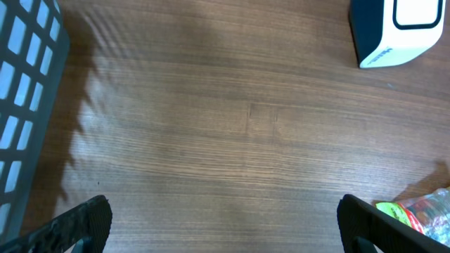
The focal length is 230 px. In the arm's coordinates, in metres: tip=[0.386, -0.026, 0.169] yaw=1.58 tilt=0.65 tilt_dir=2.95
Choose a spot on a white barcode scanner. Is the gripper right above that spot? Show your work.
White barcode scanner: pixel (397, 25)
Where the gripper would land: (202, 182)
Offset right in the image ≈ 0.227 m
Offset up in the image ≈ 0.189 m
Image right, in the arm's axes = (cos(yaw), sin(yaw)) = (cos(1.58), sin(1.58)) = (-0.009, 1.000)
Image up, in the arm's axes = (-sin(yaw), cos(yaw)) = (-1.000, -0.009)
Move = offset right × image right + offset up × image up = 0.227 × (-0.009, 1.000) + 0.189 × (-1.000, -0.009) = (-0.191, 0.225) m
Target = tip + move = (0.386, -0.026) + (-0.191, 0.225) = (0.195, 0.199) m
Length of the move = √((-0.191)² + 0.225²) = 0.295 m
Lined up (within 0.02 m)? 0.295 ≥ 0.02, so no
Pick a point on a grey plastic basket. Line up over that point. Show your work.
Grey plastic basket: pixel (35, 42)
Where the gripper would land: (202, 182)
Offset right in the image ≈ -0.152 m
Offset up in the image ≈ 0.122 m
Image right, in the arm's axes = (cos(yaw), sin(yaw)) = (cos(1.58), sin(1.58)) = (-0.009, 1.000)
Image up, in the arm's axes = (-sin(yaw), cos(yaw)) = (-1.000, -0.009)
Move = offset right × image right + offset up × image up = -0.152 × (-0.009, 1.000) + 0.122 × (-1.000, -0.009) = (-0.121, -0.153) m
Target = tip + move = (0.386, -0.026) + (-0.121, -0.153) = (0.265, -0.179) m
Length of the move = √((-0.121)² + (-0.153)²) = 0.195 m
Lined up before the move (within 0.02 m)? 0.195 ≥ 0.02, so no
